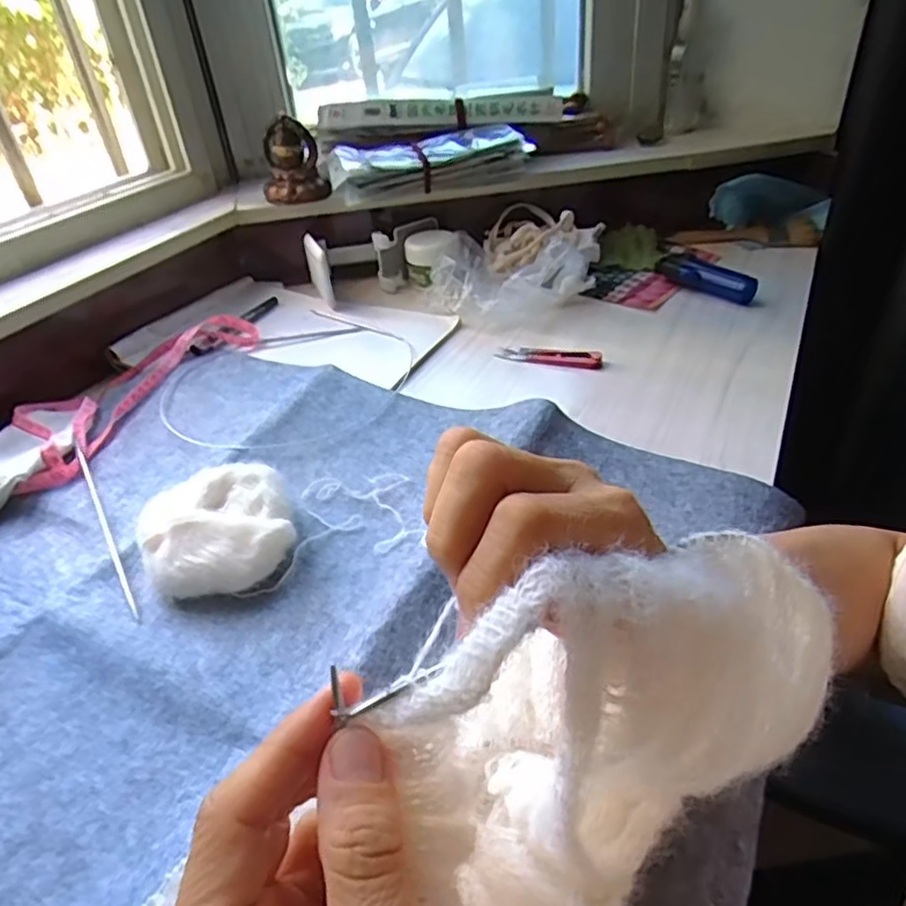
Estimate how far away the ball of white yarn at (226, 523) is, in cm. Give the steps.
Edges: (135, 533), (297, 533)
True size across the line of sight ≈ 10.7 cm
Size in the image = 297 - 135 = 162 px
Focal length ≈ 660 px
Distance from the camera = focal length × true size / size in the image = 660 × 10.7 / 162 = 43.6 cm
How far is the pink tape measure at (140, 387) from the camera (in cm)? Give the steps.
Edges: (23, 432), (255, 325)
True size across the line of sight ≈ 23.8 cm
Size in the image = √((255 - 23)² + (432 - 325)²) = 255 px
Distance from the camera = focal length × true size / size in the image = 660 × 23.8 / 255 = 61.6 cm
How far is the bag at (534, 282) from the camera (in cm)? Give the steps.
Edges: (449, 311), (602, 223)
True size across the line of sight ≈ 20.1 cm
Size in the image = √((602 - 449)² + (311 - 223)²) = 177 px
Distance from the camera = focal length × true size / size in the image = 660 × 20.1 / 177 = 74.9 cm
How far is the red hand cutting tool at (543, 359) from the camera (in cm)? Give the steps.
Edges: (497, 355), (603, 361)
True size across the line of sight ≈ 10.3 cm
Size in the image = √((603 - 497)² + (361 - 355)²) = 106 px
Distance from the camera = focal length × true size / size in the image = 660 × 10.3 / 106 = 64.1 cm
